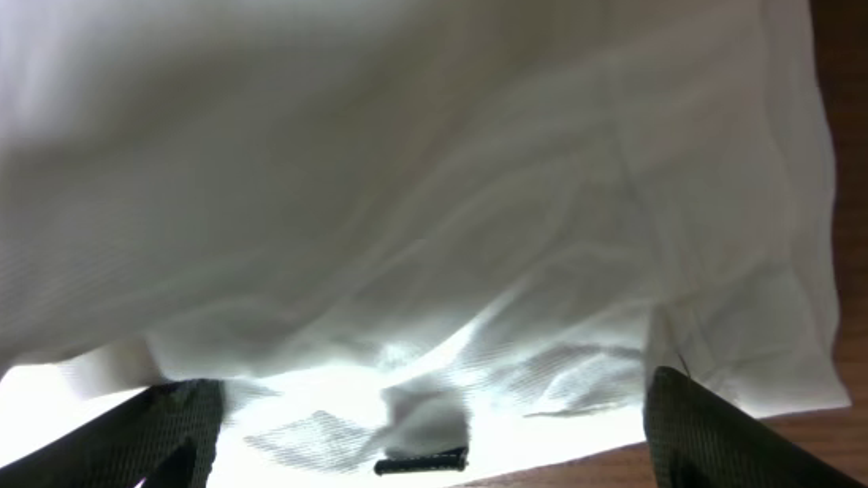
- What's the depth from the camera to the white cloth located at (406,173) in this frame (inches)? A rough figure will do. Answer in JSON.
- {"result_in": 3}
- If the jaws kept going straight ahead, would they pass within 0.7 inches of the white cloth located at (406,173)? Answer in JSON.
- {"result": false}
